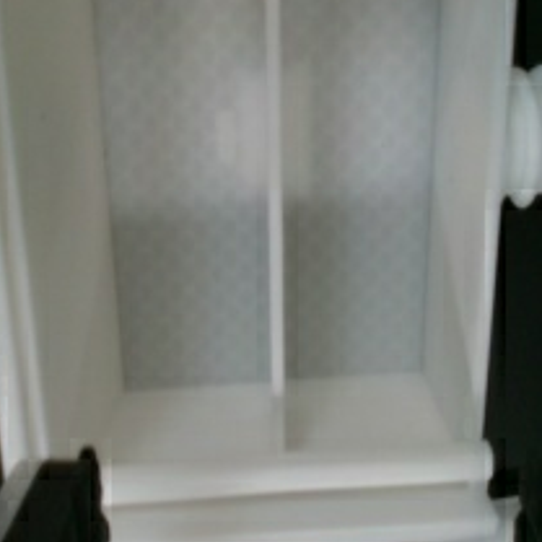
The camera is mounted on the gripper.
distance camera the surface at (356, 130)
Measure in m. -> 0.154 m
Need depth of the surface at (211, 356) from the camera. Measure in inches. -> 6.7 in
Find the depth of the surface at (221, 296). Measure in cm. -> 16.6 cm
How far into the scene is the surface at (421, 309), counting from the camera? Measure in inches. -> 6.6 in
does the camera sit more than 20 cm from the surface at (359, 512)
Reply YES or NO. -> NO
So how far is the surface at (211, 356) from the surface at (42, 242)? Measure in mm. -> 72 mm
